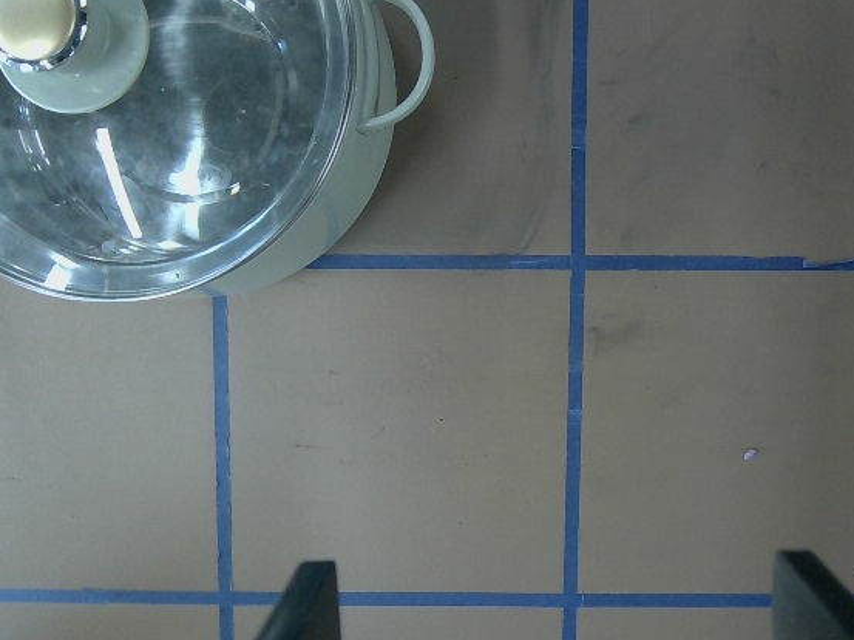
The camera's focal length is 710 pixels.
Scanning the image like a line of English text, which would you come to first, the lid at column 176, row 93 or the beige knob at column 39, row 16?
the beige knob
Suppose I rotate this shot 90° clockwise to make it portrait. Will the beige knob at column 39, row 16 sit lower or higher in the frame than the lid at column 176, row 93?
higher
